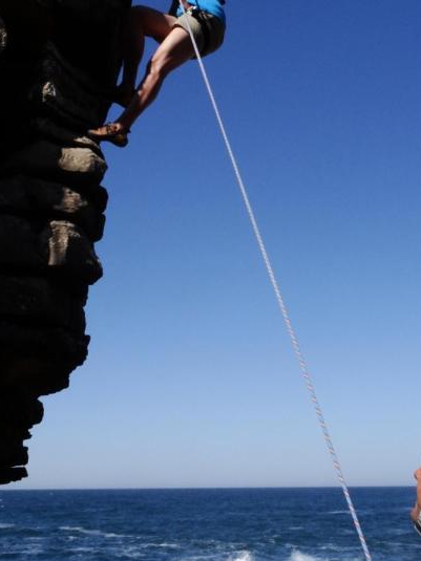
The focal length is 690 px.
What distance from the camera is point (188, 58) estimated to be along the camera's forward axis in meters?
8.75

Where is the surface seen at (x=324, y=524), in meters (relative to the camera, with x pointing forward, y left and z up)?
(74.39, -11.89, -25.45)

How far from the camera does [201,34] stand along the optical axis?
864 centimetres

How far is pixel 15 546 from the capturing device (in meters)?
48.8

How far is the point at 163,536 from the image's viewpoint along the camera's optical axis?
2416 inches

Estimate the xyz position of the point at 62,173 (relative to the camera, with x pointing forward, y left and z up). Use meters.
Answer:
(7.30, 1.60, 1.16)

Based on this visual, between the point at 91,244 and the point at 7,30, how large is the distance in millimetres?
2656

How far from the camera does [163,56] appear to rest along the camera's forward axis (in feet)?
27.4

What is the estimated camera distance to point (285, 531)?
67051mm

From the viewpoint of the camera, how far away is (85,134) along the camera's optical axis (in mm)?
7790

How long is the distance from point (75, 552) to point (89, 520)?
1327 inches

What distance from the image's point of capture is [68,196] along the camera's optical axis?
721 centimetres

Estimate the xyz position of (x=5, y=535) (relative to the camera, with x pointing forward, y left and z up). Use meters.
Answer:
(57.90, 17.02, -21.05)

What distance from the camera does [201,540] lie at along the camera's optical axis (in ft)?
187
